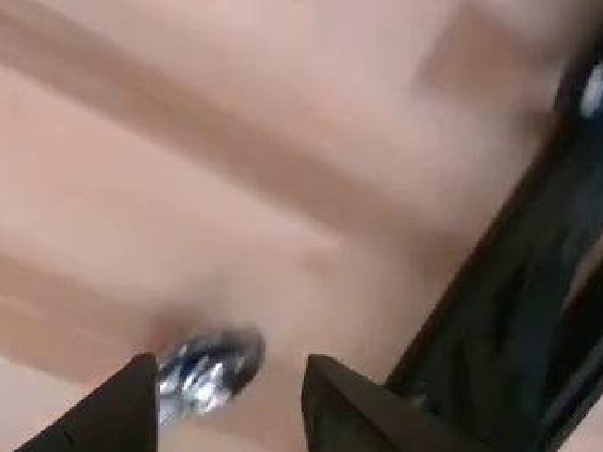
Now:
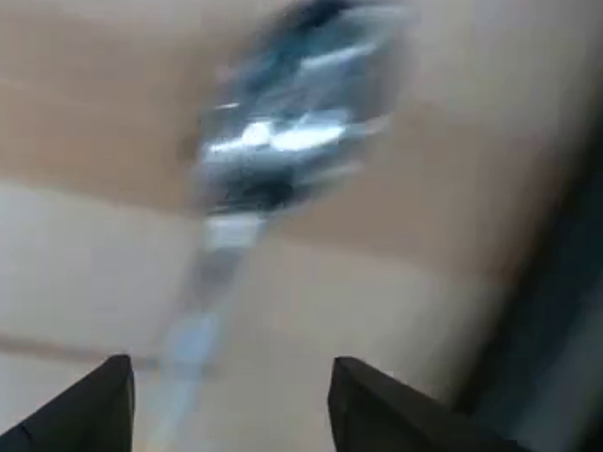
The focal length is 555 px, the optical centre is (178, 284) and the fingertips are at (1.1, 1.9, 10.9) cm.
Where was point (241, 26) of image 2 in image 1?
[187, 315]
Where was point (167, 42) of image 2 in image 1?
[143, 317]
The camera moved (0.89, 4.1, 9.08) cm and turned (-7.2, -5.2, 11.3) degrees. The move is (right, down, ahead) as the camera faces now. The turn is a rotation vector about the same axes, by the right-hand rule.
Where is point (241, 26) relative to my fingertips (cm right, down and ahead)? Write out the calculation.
In image 1: (187, 315)
Lens distortion: small
With the camera's turn undone = (187, 315) rotated by (7.2, 5.2, -11.3) degrees = (236, 238)
Parallax in y = 238 - 26 = 212 px
Pixels from centre = 238 - 284 = -46 px
Depth = (focal length * move down - pixels from centre * move ahead) / parallax = (555 * 4.1 - (-46) * 9.08) / 212 = (2275.5 - (-417.68)) / 212 = 2693.18 / 212 = 12.7 cm
Right of the camera = (x - centre x) * depth / focal length = (241 - 178) * 12.7 / 555 = 1.4 cm
Down from the camera = (y - centre y) * depth / focal length = (26 - 284) * 12.7 / 555 = -5.9 cm
Offset = (right, down, depth) - fingertips = (1.4, -5.9, 12.7) - (1.1, 1.9, 10.9) = (0.3, -7.8, 1.8) cm
Between the fingers? no
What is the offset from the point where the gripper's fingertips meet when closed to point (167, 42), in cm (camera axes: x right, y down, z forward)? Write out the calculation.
In image 1: (143, 317)
Lens distortion: small
With the camera's turn undone = (143, 317) rotated by (7.2, 5.2, -11.3) degrees = (193, 249)
Parallax in y = 249 - 42 = 207 px
Pixels from centre = 249 - 284 = -35 px
Depth = (focal length * move down - pixels from centre * move ahead) / parallax = (555 * 4.1 - (-35) * 9.08) / 207 = (2275.5 - (-317.8)) / 207 = 2593.3 / 207 = 12.5 cm
Right of the camera = (x - centre x) * depth / focal length = (167 - 178) * 12.5 / 555 = -0.2 cm
Down from the camera = (y - centre y) * depth / focal length = (42 - 284) * 12.5 / 555 = -5.5 cm
Offset = (right, down, depth) - fingertips = (-0.2, -5.5, 12.5) - (1.1, 1.9, 10.9) = (-1.3, -7.4, 1.6) cm
Between the fingers? no
